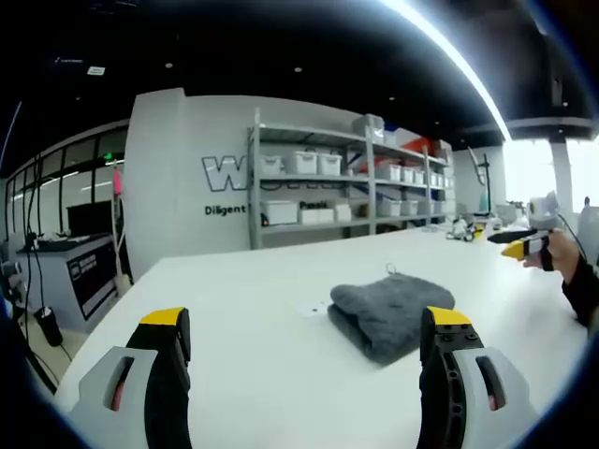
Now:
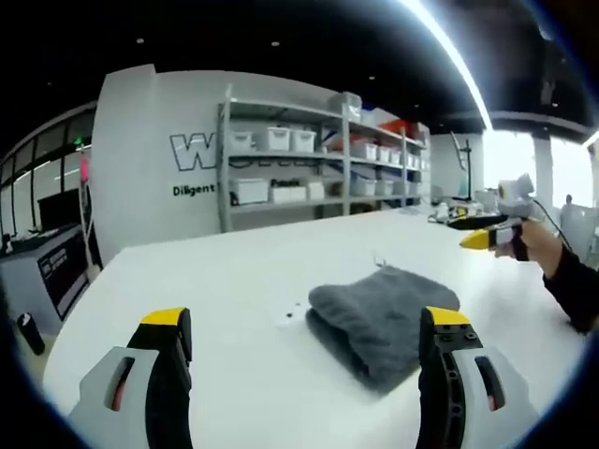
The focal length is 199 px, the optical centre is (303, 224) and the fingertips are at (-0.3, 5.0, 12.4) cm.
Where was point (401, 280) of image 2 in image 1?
[406, 282]
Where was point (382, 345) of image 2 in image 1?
[381, 323]
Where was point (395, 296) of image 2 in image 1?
[399, 294]
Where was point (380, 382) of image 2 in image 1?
[381, 353]
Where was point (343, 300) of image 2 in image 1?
[355, 293]
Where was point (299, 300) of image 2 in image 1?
[323, 300]
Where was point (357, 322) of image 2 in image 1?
[365, 307]
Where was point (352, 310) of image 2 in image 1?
[361, 299]
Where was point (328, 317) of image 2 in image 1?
[344, 306]
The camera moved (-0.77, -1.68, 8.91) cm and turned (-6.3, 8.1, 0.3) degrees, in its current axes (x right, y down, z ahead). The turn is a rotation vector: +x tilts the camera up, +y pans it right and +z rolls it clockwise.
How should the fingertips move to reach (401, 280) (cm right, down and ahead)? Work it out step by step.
Same point in image 1: (406, 282)
Lens distortion: too large to triangulate
Estimated depth: about 27.8 cm
Right of the camera: about 15.7 cm
Down from the camera: about 8.9 cm
From the fingertips = (right, down, depth) - fingertips = (15.7, 8.9, 27.8) - (-0.3, 5.0, 12.4) = (16.0, 3.9, 15.4) cm
Between the fingers? no
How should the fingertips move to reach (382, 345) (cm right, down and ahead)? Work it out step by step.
Same point in image 1: (381, 323)
Lens distortion: too large to triangulate
Estimated depth: about 16.0 cm
Right of the camera: about 8.0 cm
Down from the camera: about 12.2 cm
From the fingertips = (right, down, depth) - fingertips = (8.0, 12.2, 16.0) - (-0.3, 5.0, 12.4) = (8.3, 7.2, 3.6) cm
Between the fingers? no
